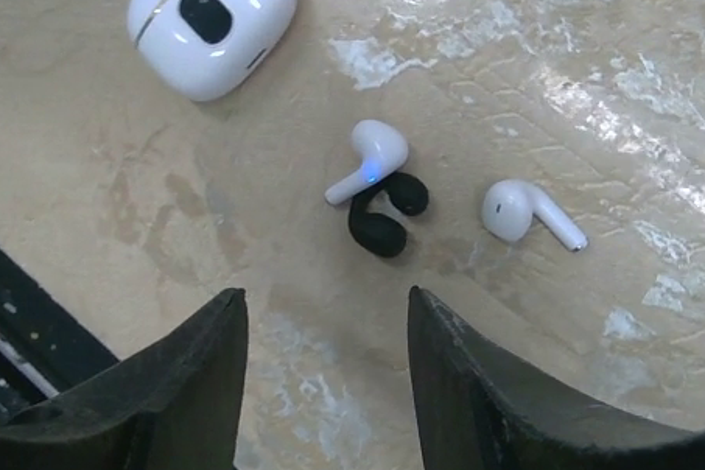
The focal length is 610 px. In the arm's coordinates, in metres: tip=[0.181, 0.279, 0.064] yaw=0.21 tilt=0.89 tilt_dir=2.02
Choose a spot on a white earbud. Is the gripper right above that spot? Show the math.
White earbud: pixel (511, 204)
Spot straight below the gripper: (373, 281)
Gap right in the image ≈ 0.043 m
Gap up in the image ≈ 0.024 m
Image right, in the arm's axes = (cos(yaw), sin(yaw)) = (cos(0.21), sin(0.21)) = (0.978, 0.208)
Image up, in the arm's axes = (-sin(yaw), cos(yaw)) = (-0.208, 0.978)
Move = gap right · image right + gap up · image up = 0.043 · (0.978, 0.208) + 0.024 · (-0.208, 0.978) = (0.037, 0.032) m
Target = tip + move = (0.181, 0.279) + (0.037, 0.032) = (0.218, 0.311) m
Distance to move = √(0.037² + 0.032²) = 0.049 m
Lined up (within 0.02 m)? 0.049 ≥ 0.02, so no
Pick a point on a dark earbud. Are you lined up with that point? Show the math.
Dark earbud: pixel (375, 234)
Spot straight below the gripper: (373, 281)
Gap right in the image ≈ 0.003 m
Gap up in the image ≈ 0.015 m
Image right, in the arm's axes = (cos(yaw), sin(yaw)) = (cos(0.21), sin(0.21)) = (0.978, 0.208)
Image up, in the arm's axes = (-sin(yaw), cos(yaw)) = (-0.208, 0.978)
Move = gap right · image right + gap up · image up = 0.003 · (0.978, 0.208) + 0.015 · (-0.208, 0.978) = (0.000, 0.015) m
Target = tip + move = (0.181, 0.279) + (0.000, 0.015) = (0.181, 0.294) m
Distance to move = √(0.000² + 0.015²) = 0.015 m
Lined up (within 0.02 m)? 0.015 < 0.02, so yes
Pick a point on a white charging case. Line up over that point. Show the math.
White charging case: pixel (213, 5)
Spot straight below the gripper: (373, 281)
Gap right in the image ≈ -0.042 m
Gap up in the image ≈ 0.084 m
Image right, in the arm's axes = (cos(yaw), sin(yaw)) = (cos(0.21), sin(0.21)) = (0.978, 0.208)
Image up, in the arm's axes = (-sin(yaw), cos(yaw)) = (-0.208, 0.978)
Move = gap right · image right + gap up · image up = -0.042 · (0.978, 0.208) + 0.084 · (-0.208, 0.978) = (-0.059, 0.073) m
Target = tip + move = (0.181, 0.279) + (-0.059, 0.073) = (0.122, 0.352) m
Distance to move = √((-0.059)² + 0.073²) = 0.094 m
Lined up to begin with (within 0.02 m)? 0.094 ≥ 0.02, so no
